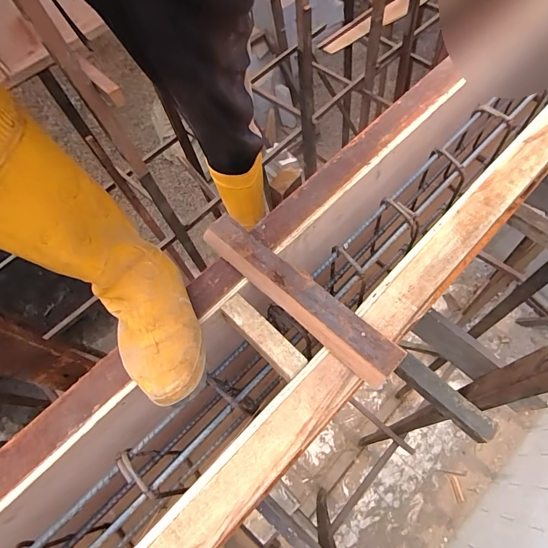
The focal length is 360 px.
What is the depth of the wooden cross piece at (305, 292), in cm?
53.4
